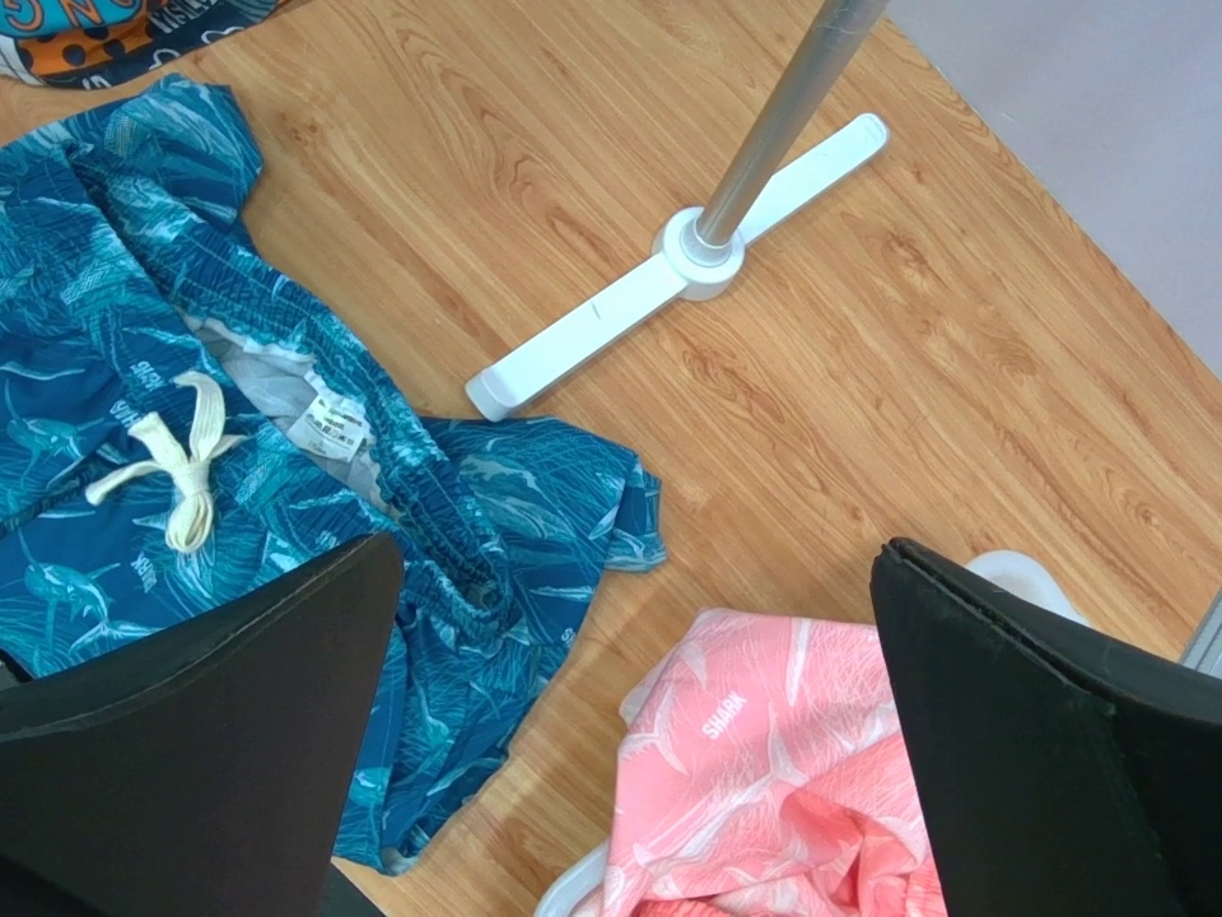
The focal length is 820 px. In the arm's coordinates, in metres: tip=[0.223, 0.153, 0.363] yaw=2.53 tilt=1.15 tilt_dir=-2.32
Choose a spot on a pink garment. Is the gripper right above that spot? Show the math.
Pink garment: pixel (765, 825)
Spot straight below the gripper: (479, 618)
Offset right in the image ~ 0.126 m
Offset up in the image ~ -0.091 m
Image right, in the arm's axes = (cos(yaw), sin(yaw)) = (cos(2.53), sin(2.53)) = (-0.819, 0.574)
Image up, in the arm's axes = (-sin(yaw), cos(yaw)) = (-0.574, -0.819)
Move = offset right * image right + offset up * image up = 0.126 * (-0.819, 0.574) + (-0.091) * (-0.574, -0.819) = (-0.051, 0.147) m
Goal = tip + move = (0.223, 0.153) + (-0.051, 0.147) = (0.172, 0.300) m
Distance to move = sqrt((-0.051)**2 + 0.147**2) = 0.156 m
Lined up (within 0.02 m)? 0.156 >= 0.02, so no
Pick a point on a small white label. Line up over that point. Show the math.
Small white label: pixel (330, 428)
Spot straight below the gripper: (479, 618)
Offset right in the image ~ -0.077 m
Offset up in the image ~ 0.104 m
Image right, in the arm's axes = (cos(yaw), sin(yaw)) = (cos(2.53), sin(2.53)) = (-0.819, 0.574)
Image up, in the arm's axes = (-sin(yaw), cos(yaw)) = (-0.574, -0.819)
Move = offset right * image right + offset up * image up = -0.077 * (-0.819, 0.574) + 0.104 * (-0.574, -0.819) = (0.003, -0.129) m
Goal = tip + move = (0.223, 0.153) + (0.003, -0.129) = (0.226, 0.024) m
Distance to move = sqrt(0.003**2 + (-0.129)**2) = 0.129 m
Lined up already (within 0.02 m)? 0.129 >= 0.02, so no
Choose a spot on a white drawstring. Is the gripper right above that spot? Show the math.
White drawstring: pixel (189, 526)
Spot straight below the gripper: (479, 618)
Offset right in the image ~ -0.135 m
Offset up in the image ~ 0.043 m
Image right, in the arm's axes = (cos(yaw), sin(yaw)) = (cos(2.53), sin(2.53)) = (-0.819, 0.574)
Image up, in the arm's axes = (-sin(yaw), cos(yaw)) = (-0.574, -0.819)
Move = offset right * image right + offset up * image up = -0.135 * (-0.819, 0.574) + 0.043 * (-0.574, -0.819) = (0.086, -0.113) m
Goal = tip + move = (0.223, 0.153) + (0.086, -0.113) = (0.309, 0.040) m
Distance to move = sqrt(0.086**2 + (-0.113)**2) = 0.142 m
Lined up (within 0.02 m)? 0.142 >= 0.02, so no
